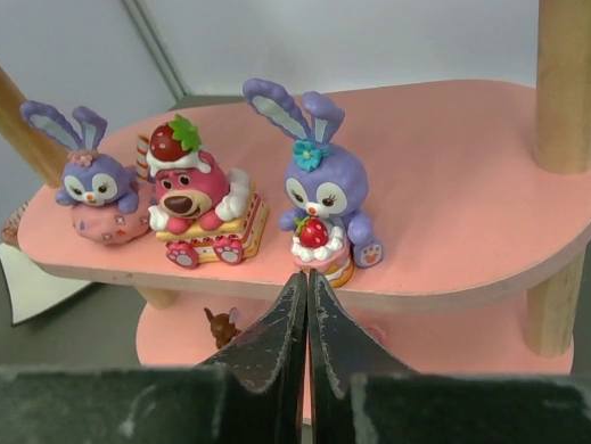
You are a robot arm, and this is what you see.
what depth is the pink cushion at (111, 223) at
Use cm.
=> around 25.9 centimetres
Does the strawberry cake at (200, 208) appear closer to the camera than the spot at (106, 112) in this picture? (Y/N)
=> Y
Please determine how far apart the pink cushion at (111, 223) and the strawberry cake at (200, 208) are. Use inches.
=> around 2.9 inches
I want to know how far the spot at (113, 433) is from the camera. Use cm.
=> around 3.2 centimetres
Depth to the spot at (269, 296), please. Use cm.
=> around 22.3 centimetres
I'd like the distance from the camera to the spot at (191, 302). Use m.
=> around 0.460 metres
